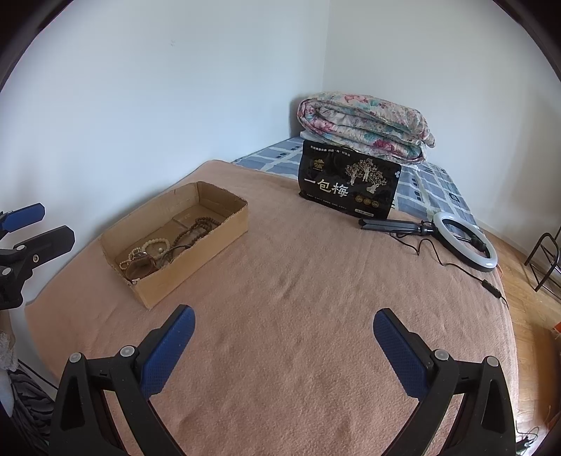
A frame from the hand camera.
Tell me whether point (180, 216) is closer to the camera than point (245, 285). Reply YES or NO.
NO
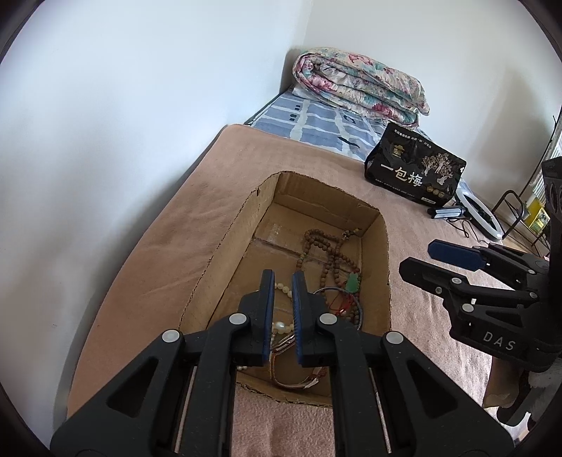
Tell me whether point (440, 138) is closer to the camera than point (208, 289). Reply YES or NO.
NO
